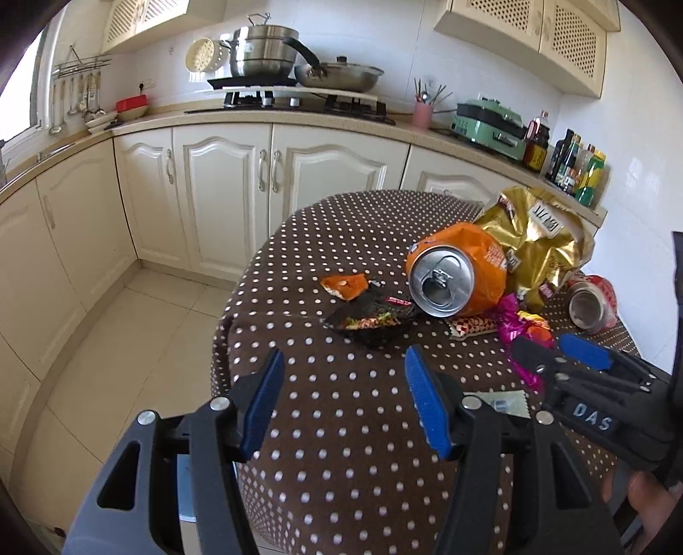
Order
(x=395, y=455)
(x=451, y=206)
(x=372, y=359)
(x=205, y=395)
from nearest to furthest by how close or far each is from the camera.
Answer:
(x=395, y=455)
(x=372, y=359)
(x=451, y=206)
(x=205, y=395)

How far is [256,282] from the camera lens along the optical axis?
20.4cm

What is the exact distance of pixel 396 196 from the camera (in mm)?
396

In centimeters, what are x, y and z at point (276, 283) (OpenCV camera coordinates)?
(-5.4, -0.1, 20.5)

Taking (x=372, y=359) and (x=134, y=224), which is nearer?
(x=372, y=359)

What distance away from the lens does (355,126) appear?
626 millimetres

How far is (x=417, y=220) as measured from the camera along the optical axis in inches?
13.31

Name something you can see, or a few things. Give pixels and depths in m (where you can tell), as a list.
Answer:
- blue bin [188,491]
- gold snack bag [538,239]: 0.185 m
- black wrapper [372,318]: 0.177 m
- crushed orange can [457,273]: 0.174 m
- tiled floor [128,333]: 0.847 m
- magenta wrapper [512,316]: 0.182 m

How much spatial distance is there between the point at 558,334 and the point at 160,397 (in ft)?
3.484

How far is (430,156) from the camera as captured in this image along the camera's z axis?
0.652m

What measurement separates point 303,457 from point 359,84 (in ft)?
3.287

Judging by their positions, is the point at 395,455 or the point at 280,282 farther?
the point at 280,282

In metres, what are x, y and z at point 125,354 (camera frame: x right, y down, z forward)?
(-0.896, 0.286, 0.772)

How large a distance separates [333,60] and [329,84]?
1.369 ft

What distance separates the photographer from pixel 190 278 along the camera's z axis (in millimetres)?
1146

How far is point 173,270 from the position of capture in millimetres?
1129

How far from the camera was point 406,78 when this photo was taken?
35.26 inches

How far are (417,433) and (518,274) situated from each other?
6.99 inches
